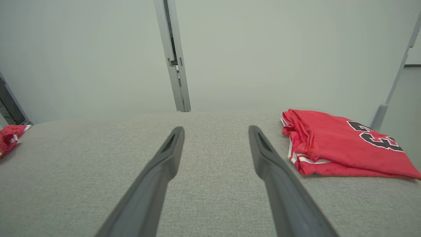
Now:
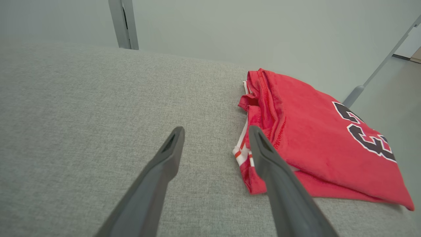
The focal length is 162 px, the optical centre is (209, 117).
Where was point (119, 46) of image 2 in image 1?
[177, 111]
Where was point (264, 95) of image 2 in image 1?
[298, 124]
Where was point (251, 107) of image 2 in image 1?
[291, 132]
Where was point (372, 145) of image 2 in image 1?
[380, 143]
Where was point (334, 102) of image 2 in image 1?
[348, 121]
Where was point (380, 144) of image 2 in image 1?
[387, 142]
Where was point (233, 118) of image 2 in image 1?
[280, 141]
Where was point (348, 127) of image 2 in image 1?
[360, 135]
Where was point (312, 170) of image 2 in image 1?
[338, 160]
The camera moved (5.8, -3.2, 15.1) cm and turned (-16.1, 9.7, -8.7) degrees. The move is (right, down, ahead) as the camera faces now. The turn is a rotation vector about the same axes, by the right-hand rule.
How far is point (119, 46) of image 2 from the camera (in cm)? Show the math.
Same point in image 1: (177, 111)
Lens distortion: small
Corrected for the turn = (177, 111) rotated by (16.1, -9.7, 8.7) degrees = (149, 54)
Disparity in x = 149 − 119 = 30 px
Pixels from centre = 149 − 209 = -60 px
Depth = (focal length × move right − pixels from centre × move ahead) ÷ disparity = (162 × 5.8 − (-60) × 15.1) ÷ 30 = (939.6 − (-906)) ÷ 30 = 1845.6 ÷ 30 = 61.5 cm
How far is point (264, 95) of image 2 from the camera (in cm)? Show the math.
Same point in image 1: (298, 124)
Lens distortion: small
Corrected for the turn = (298, 124) rotated by (16.1, -9.7, 8.7) degrees = (268, 90)
Disparity in y = 90 − 95 = -5 px, too small to triangulate
Estimated depth ≈ 19.9 cm
